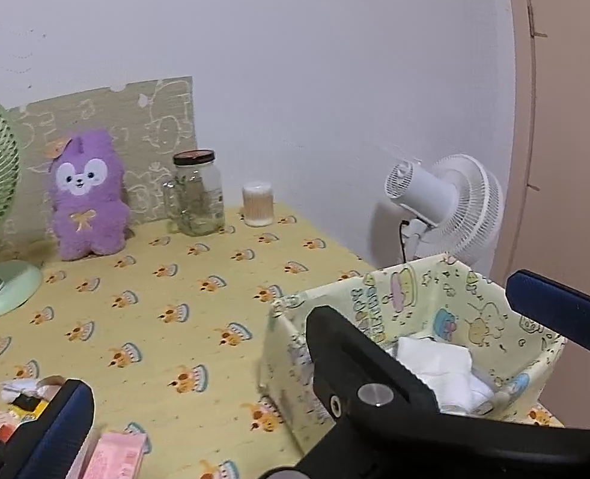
Judging by eye, point (224, 361) is 35 cm from the camera.
Judging by eye, point (303, 295) is 27 cm from the camera.
Judging by eye, point (141, 140) is 64 cm from the camera.
Judging by eye, point (327, 127) is 82 cm from the camera.
Judging by eye, point (222, 297) is 45 cm from the camera.
Judging by eye, point (346, 398) is 7 cm from the camera.
The estimated depth of point (349, 33) from the camera is 76 cm.
